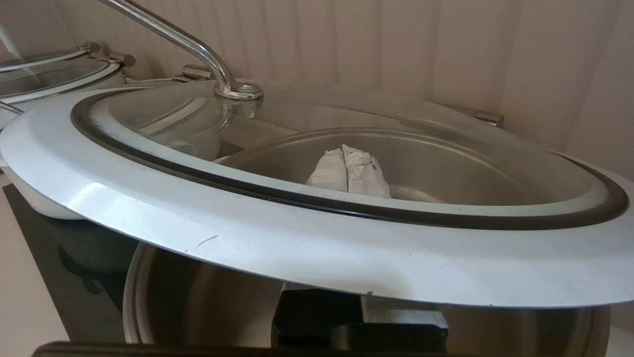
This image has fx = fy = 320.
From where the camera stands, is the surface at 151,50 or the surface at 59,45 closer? The surface at 151,50.
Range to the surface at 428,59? 36.9 cm.
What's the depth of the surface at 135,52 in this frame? 91.9 cm.
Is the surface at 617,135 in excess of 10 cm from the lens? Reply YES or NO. YES.
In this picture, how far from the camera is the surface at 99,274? 37.3 cm.
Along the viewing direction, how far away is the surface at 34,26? 116.9 cm.
